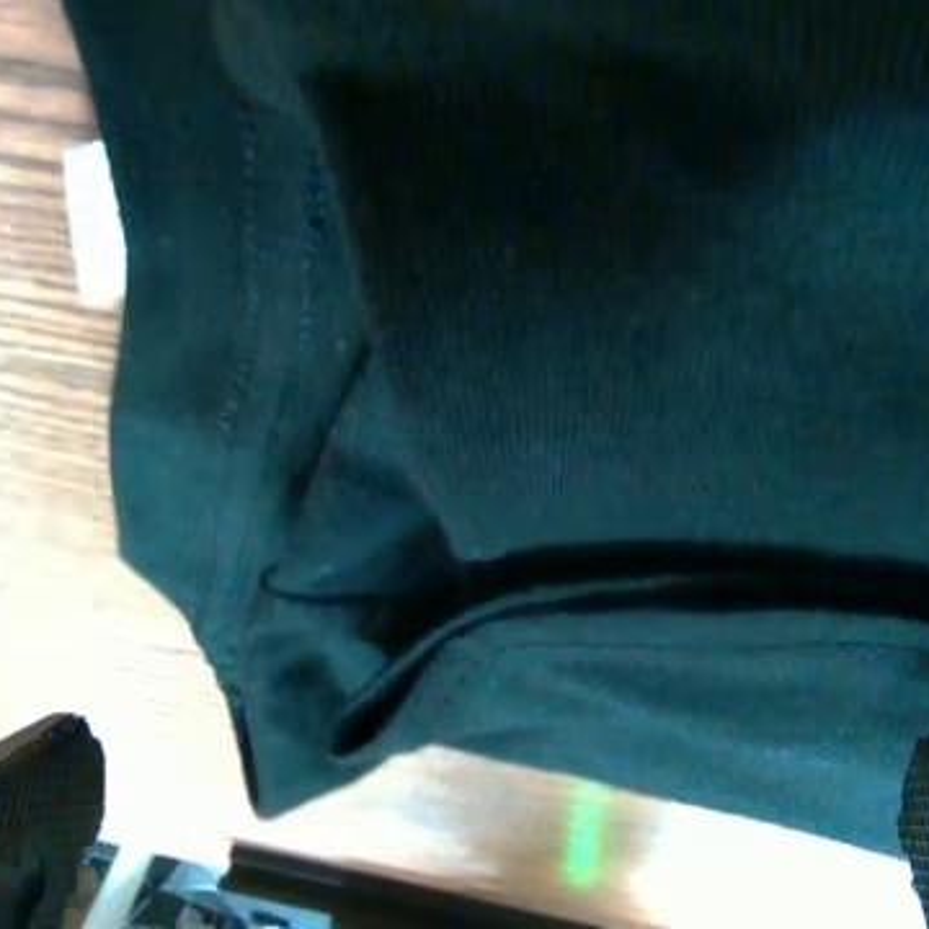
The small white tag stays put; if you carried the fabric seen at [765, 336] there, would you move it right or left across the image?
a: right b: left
b: left

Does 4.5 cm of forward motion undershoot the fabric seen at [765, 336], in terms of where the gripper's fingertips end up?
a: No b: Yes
a: No

